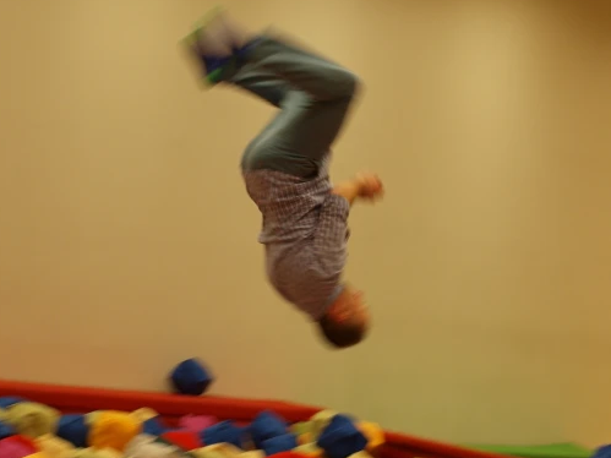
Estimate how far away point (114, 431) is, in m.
3.936
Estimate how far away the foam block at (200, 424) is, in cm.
432.8
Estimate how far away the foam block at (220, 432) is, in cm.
404.7
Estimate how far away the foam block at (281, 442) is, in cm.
399.4
